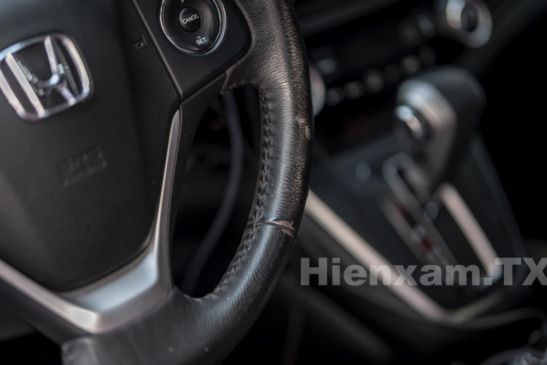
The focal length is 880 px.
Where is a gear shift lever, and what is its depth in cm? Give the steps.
Position in the image: (436, 123)
Opposite edges: (418, 198), (452, 67)
Size in pixels = √((452 - 418)² + (198 - 67)²) = 135 px
Real size ≈ 12.1 cm
Depth = focal length × real size / size in pixels = 880 × 12.1 / 135 = 78.9 cm
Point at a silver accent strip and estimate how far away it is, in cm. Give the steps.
Position in the image: (379, 260)
Opposite edges: (305, 209), (466, 320)
Size in pixels = √((466 - 305)² + (320 - 209)²) = 196 px
Real size ≈ 17.6 cm
Depth = focal length × real size / size in pixels = 880 × 17.6 / 196 = 79.0 cm
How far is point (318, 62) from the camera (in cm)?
78.1
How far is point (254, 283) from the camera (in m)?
0.521
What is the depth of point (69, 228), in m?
0.535
